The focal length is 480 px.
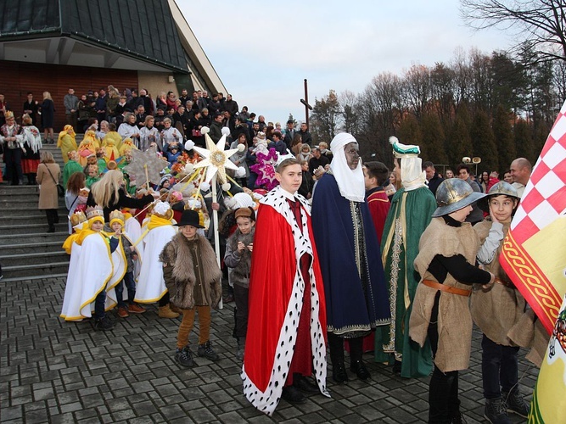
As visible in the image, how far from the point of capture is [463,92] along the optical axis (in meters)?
50.9

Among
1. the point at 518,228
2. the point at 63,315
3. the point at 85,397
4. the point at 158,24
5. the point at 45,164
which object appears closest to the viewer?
the point at 518,228

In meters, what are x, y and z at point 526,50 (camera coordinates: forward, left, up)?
(18.56, -9.54, 6.33)

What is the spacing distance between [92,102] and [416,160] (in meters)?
16.6

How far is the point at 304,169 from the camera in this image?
1087cm

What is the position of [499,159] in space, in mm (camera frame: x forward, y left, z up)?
(37679, -17187, 4213)

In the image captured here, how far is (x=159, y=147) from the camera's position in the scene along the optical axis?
14.7 metres

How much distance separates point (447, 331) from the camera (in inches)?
140

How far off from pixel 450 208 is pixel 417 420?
1.82 meters

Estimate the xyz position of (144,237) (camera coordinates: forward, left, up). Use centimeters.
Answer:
(741, 214, -39)

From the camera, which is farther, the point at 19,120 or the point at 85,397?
the point at 19,120

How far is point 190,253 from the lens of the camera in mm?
5303

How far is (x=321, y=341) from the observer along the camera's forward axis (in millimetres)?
4398

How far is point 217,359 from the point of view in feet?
17.8

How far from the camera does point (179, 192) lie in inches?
317

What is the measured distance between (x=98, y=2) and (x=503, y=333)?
21.9 m

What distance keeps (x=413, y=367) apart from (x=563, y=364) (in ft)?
9.64

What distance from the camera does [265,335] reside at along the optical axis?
4.15 meters

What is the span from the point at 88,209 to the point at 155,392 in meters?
3.97

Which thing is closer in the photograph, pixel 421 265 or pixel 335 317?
pixel 421 265

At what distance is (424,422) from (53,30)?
64.2 ft

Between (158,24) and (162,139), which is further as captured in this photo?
(158,24)

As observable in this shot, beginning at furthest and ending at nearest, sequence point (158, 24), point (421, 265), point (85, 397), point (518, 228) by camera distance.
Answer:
point (158, 24) → point (85, 397) → point (421, 265) → point (518, 228)
